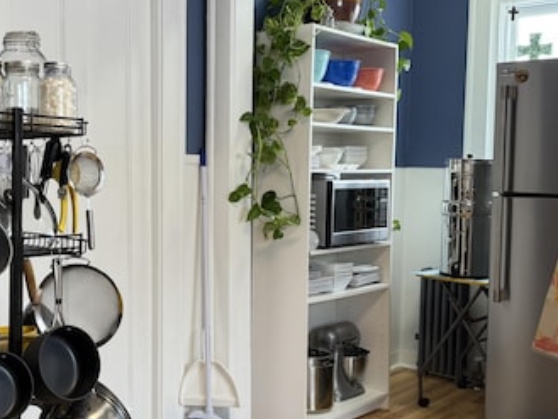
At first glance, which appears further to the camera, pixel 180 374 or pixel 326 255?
pixel 326 255

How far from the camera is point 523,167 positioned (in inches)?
147

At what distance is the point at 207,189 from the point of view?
3455 mm

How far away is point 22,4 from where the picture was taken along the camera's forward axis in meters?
2.75

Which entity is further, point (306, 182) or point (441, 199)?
point (441, 199)

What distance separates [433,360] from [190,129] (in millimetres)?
2353

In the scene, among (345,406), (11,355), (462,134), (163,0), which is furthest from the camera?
(462,134)

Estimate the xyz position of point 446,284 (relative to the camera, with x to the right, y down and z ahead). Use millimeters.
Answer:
(934, 421, 4578)

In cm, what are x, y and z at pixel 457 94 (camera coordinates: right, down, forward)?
(107, -70, 495)

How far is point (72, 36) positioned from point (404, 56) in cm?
266

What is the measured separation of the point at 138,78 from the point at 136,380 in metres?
1.28

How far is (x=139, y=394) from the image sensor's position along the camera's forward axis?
332cm

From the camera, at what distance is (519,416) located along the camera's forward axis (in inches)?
150

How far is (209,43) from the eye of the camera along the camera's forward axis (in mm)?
3424

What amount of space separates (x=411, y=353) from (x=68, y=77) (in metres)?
3.70

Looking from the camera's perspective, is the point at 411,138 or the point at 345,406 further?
the point at 411,138

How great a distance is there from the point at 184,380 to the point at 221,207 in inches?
31.0

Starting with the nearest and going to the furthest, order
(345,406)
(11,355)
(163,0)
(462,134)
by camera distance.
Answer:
(11,355)
(163,0)
(345,406)
(462,134)

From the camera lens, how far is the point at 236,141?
3.46 metres

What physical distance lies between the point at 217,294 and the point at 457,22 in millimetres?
2479

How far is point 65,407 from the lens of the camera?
1894 millimetres

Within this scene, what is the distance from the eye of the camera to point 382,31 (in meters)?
4.22

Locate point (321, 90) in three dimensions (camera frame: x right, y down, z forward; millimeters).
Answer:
(198, -570, 3828)
